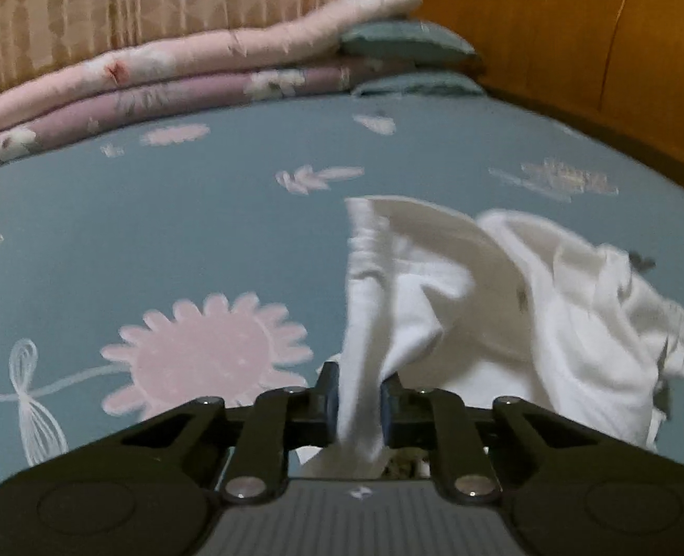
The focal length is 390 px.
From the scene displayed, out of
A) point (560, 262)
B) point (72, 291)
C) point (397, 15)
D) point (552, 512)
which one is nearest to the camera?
point (552, 512)

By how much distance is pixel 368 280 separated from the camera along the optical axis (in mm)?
142

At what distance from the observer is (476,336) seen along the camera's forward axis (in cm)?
15.9

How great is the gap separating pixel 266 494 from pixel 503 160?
622 millimetres

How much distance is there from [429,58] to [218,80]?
23.97 inches

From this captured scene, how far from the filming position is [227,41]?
32.83 inches

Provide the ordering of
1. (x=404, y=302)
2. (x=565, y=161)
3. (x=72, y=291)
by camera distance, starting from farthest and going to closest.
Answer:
1. (x=565, y=161)
2. (x=72, y=291)
3. (x=404, y=302)

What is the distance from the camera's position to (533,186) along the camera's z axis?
48.6cm

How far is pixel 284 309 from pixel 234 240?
113 mm

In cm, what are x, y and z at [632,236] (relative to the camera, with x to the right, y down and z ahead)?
(35.6, -5.3, 38.3)

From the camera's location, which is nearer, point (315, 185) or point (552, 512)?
point (552, 512)

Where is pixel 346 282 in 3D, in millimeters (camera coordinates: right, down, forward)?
(4, 3, 311)

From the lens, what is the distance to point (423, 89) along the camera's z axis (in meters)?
1.001

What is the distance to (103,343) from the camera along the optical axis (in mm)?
250

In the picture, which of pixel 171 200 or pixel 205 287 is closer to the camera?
pixel 205 287

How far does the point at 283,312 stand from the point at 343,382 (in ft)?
0.538

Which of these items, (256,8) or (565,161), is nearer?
(565,161)

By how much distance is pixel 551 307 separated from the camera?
6.55 inches

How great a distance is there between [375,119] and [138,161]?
45.2cm

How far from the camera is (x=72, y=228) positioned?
394 millimetres

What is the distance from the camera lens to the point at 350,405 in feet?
0.391

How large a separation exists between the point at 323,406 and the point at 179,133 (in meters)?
0.739

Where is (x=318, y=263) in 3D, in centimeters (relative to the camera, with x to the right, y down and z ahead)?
(-2.0, -1.2, 33.2)
